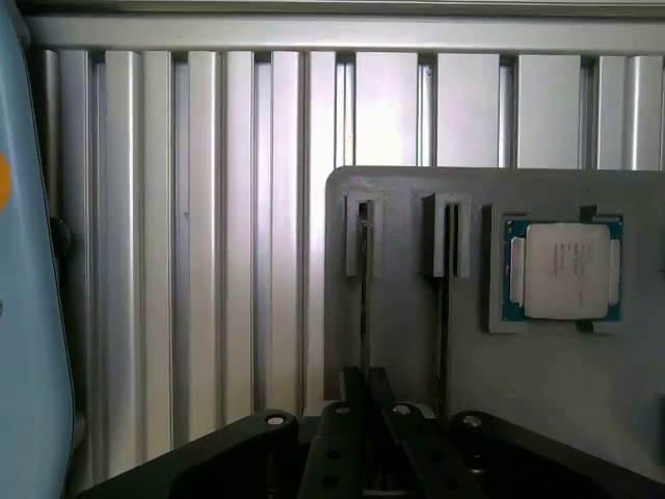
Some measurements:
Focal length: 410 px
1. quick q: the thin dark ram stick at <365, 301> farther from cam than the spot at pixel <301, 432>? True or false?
true
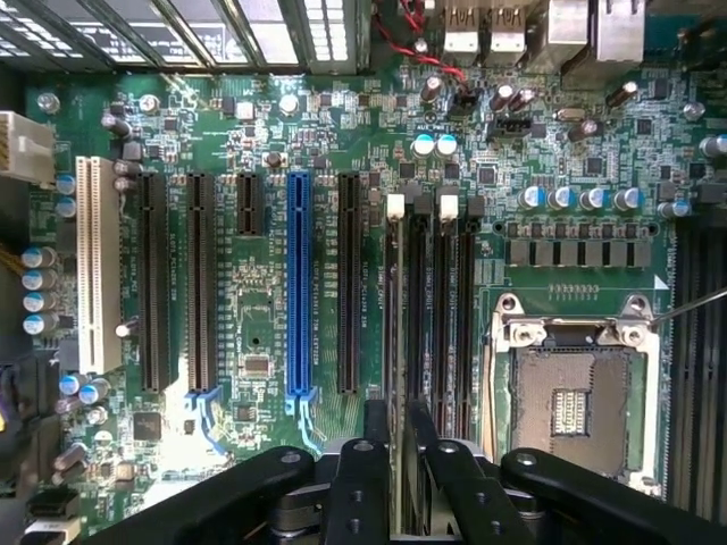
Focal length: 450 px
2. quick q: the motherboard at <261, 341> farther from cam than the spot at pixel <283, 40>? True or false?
true
